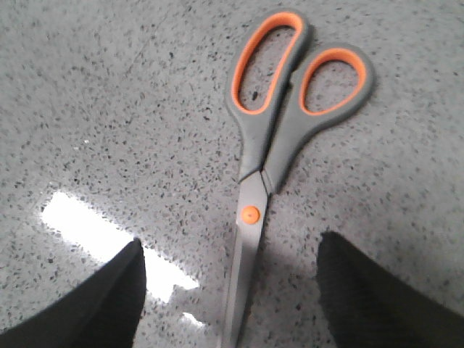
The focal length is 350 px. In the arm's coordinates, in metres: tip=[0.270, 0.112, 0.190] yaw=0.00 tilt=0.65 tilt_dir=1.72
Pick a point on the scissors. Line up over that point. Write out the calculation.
Scissors: at (271, 143)
Where the gripper would land: (251, 265)
Gap right in the picture ~ 0.014 m
Gap up in the picture ~ 0.064 m
Picture right, in the arm's axes = (cos(yaw), sin(yaw)) = (cos(0.00), sin(0.00)) = (1.000, 0.000)
Picture up, in the arm's axes = (-sin(yaw), cos(yaw)) = (0.000, 1.000)
Move = gap right * picture right + gap up * picture up = 0.014 * (1.000, 0.000) + 0.064 * (0.000, 1.000) = (0.014, 0.064) m
Goal = tip + move = (0.270, 0.112) + (0.014, 0.064) = (0.284, 0.176) m
Length of the move = sqrt(0.014**2 + 0.064**2) = 0.066 m
Lined up already (within 0.02 m)? 0.066 >= 0.02, so no
